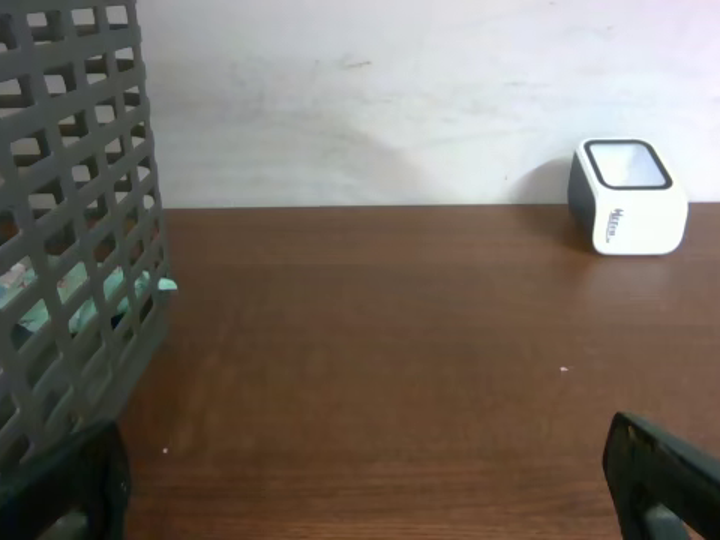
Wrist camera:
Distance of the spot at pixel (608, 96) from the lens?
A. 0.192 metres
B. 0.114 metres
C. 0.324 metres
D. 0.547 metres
D

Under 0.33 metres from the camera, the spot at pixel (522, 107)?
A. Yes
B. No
B

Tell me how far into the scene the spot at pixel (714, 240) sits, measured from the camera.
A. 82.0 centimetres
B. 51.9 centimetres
B

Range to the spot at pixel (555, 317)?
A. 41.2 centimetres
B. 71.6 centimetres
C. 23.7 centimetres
A

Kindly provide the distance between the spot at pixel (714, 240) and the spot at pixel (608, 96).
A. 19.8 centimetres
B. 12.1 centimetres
A

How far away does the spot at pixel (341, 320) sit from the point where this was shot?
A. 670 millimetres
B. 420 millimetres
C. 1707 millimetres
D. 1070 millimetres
B

